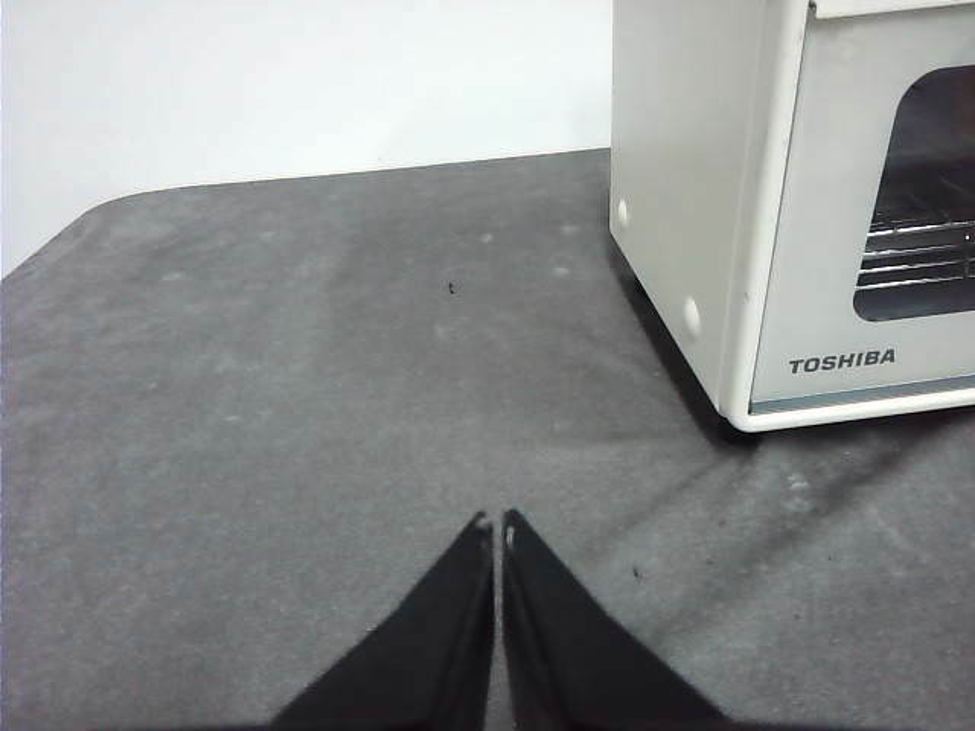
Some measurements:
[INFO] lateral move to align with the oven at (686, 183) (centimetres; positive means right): +7.7
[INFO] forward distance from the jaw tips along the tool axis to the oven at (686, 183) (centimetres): 18.0
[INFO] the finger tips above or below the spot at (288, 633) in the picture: above
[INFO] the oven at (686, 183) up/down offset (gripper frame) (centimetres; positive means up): +4.2
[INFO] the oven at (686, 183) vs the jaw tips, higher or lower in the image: higher
